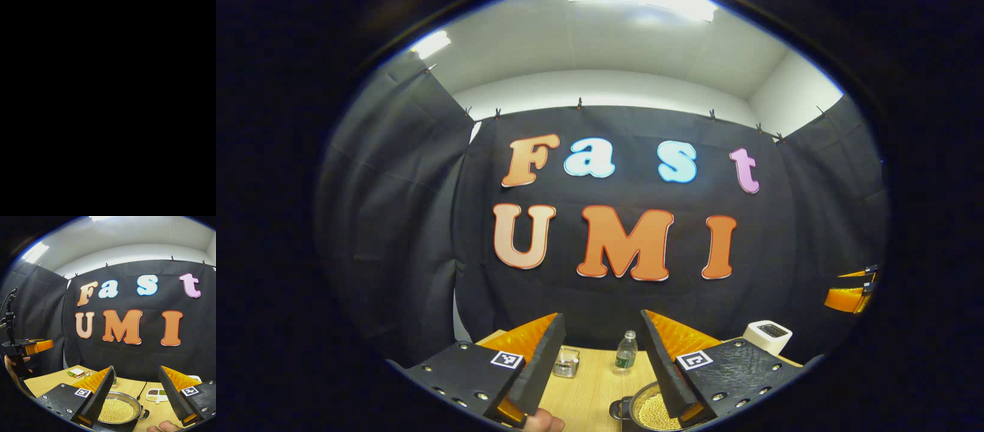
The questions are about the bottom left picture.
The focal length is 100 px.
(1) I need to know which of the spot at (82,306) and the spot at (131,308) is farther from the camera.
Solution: the spot at (82,306)
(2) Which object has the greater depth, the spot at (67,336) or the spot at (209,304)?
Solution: the spot at (67,336)
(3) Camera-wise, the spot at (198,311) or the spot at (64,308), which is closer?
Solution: the spot at (198,311)
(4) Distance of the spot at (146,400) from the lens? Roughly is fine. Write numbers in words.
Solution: three hundred seventy-four millimetres
